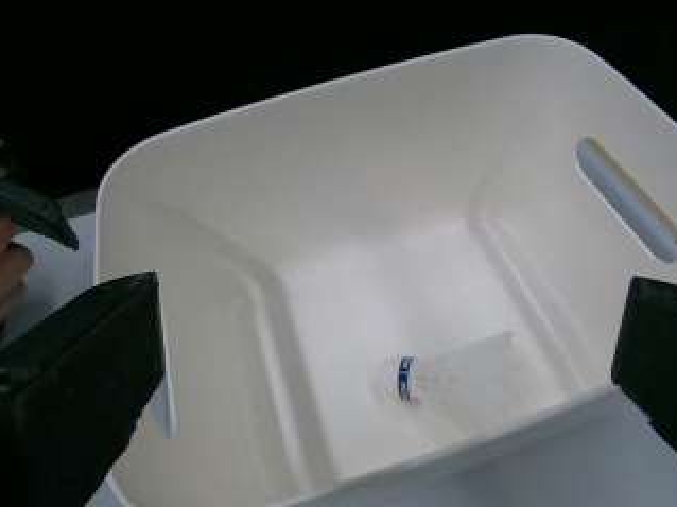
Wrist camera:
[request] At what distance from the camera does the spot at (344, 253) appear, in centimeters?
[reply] 34.4 centimeters
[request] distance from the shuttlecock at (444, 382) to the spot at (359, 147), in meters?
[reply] 0.159 meters
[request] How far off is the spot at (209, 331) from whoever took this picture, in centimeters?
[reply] 28.9 centimeters
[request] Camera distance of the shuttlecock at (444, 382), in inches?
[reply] 11.7 inches
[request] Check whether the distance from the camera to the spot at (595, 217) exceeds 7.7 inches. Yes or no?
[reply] yes
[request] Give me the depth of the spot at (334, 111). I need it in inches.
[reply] 9.9 inches
